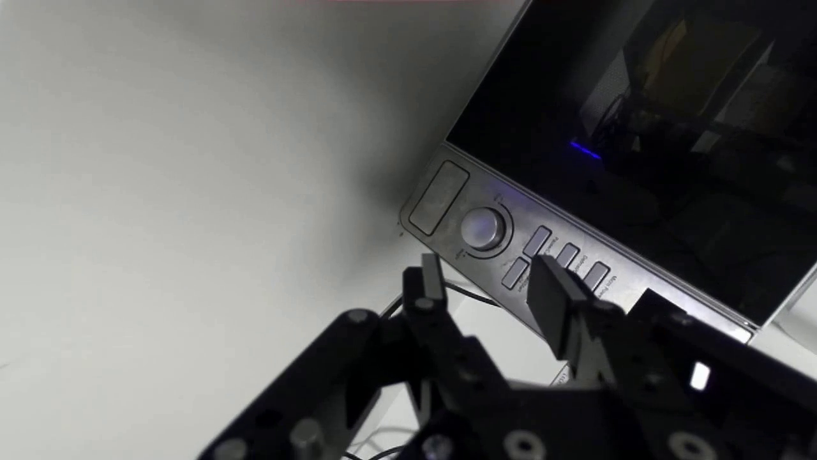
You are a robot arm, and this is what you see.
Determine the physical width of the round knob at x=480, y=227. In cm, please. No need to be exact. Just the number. 3
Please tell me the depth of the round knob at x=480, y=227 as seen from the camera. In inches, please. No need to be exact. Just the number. 13
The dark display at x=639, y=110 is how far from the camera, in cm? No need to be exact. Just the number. 29
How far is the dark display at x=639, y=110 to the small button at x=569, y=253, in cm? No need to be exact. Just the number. 10
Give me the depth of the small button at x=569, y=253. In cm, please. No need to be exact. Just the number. 29
